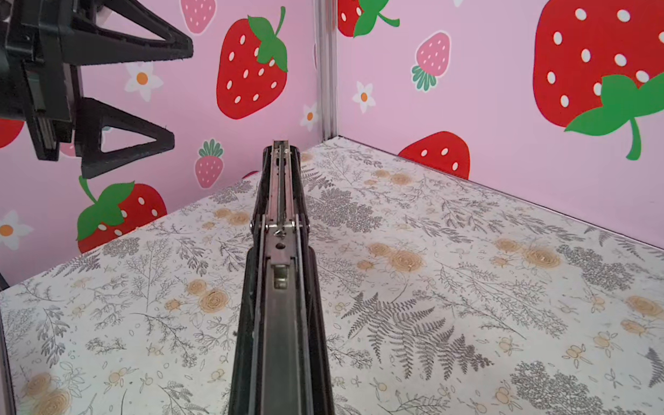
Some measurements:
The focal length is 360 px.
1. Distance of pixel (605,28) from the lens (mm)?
525 mm
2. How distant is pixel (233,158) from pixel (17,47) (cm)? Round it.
59 cm
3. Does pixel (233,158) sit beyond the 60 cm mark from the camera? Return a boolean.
true
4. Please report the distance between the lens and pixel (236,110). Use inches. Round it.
29 in
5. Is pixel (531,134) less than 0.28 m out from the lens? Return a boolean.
false
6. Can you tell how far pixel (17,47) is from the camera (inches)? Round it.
7 in
